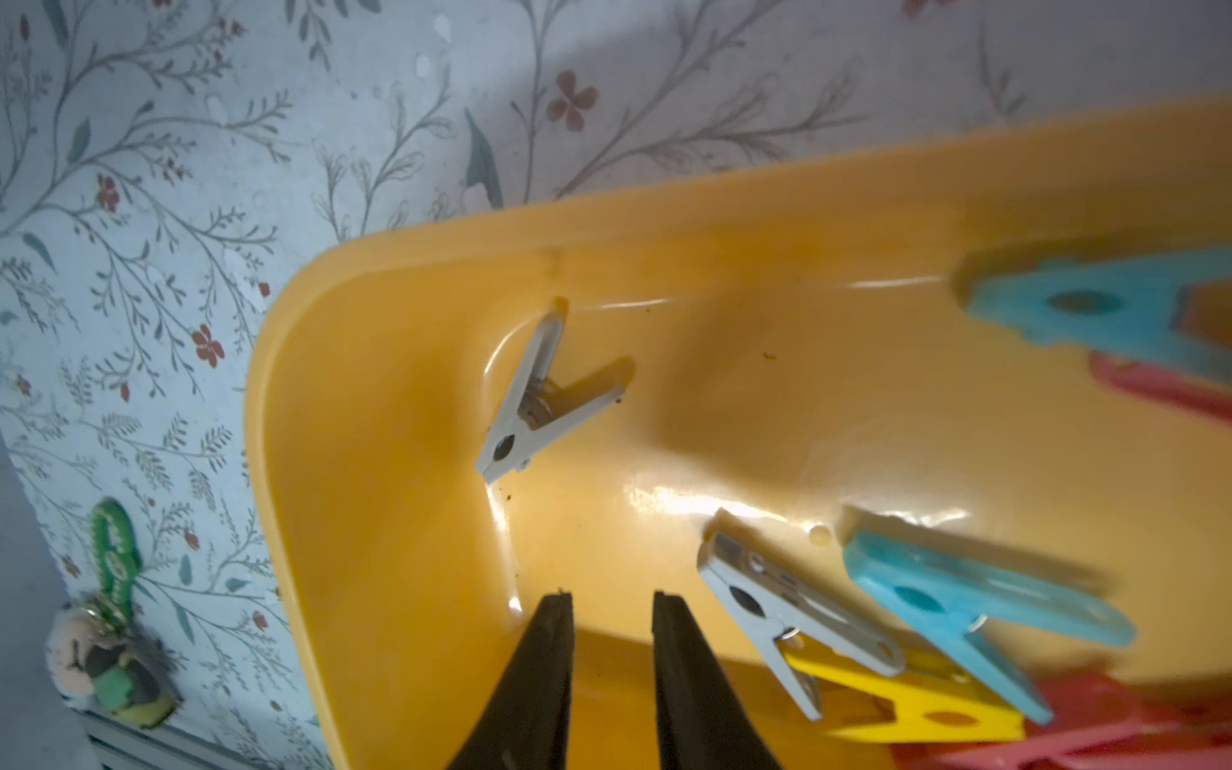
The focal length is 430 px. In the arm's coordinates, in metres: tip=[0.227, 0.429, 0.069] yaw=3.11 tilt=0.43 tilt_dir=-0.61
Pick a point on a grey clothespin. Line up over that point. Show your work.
Grey clothespin: at (532, 400)
Going straight down, the gripper lands at: (665, 516)
Error right in the image ≈ -0.041 m
Error up in the image ≈ 0.034 m
Image right, in the arm's axes = (cos(yaw), sin(yaw)) = (cos(3.11), sin(3.11)) = (-1.000, 0.032)
Image up, in the arm's axes = (-sin(yaw), cos(yaw)) = (-0.032, -1.000)
Move = error right * image right + error up * image up = -0.041 * (-1.000, 0.032) + 0.034 * (-0.032, -1.000) = (0.040, -0.035) m
Goal = tip + move = (0.227, 0.429) + (0.040, -0.035) = (0.267, 0.394) m
Length of the move = sqrt(0.040^2 + (-0.035)^2) = 0.053 m
Lined up already (within 0.02 m)? 0.053 >= 0.02, so no
